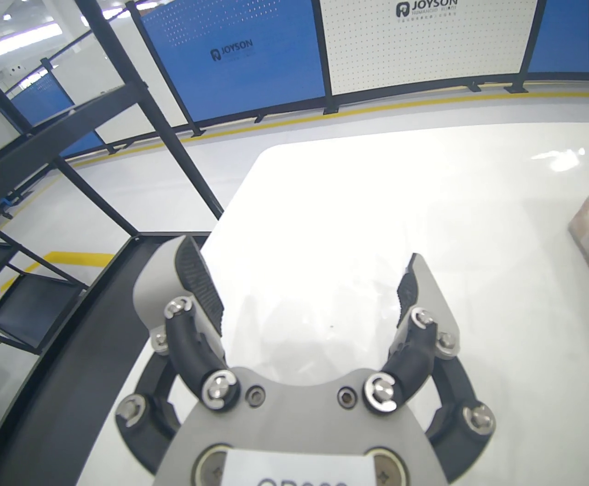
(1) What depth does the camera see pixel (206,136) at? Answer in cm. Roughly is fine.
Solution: 228 cm
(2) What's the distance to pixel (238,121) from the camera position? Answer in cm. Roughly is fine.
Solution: 231 cm
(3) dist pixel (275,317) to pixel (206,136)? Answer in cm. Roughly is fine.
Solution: 261 cm
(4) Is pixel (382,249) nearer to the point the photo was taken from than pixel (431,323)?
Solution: no
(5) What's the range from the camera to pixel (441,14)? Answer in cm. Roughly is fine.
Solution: 134 cm
